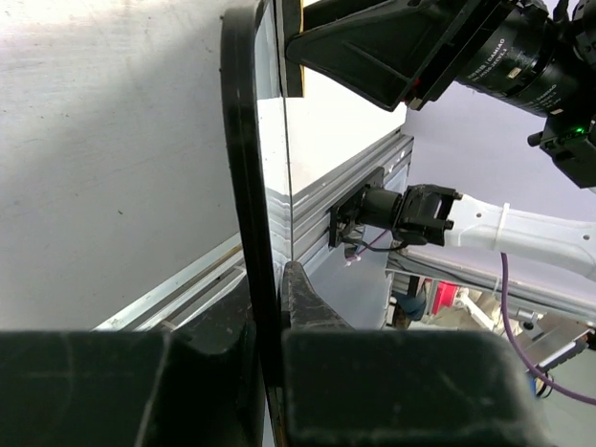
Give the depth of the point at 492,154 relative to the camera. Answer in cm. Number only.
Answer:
76.0
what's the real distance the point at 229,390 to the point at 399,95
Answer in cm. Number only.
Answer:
23.2
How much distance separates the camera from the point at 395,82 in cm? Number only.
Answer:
24.2
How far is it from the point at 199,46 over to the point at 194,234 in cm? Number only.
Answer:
13.9
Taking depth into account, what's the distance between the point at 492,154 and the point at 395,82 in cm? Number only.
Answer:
61.5
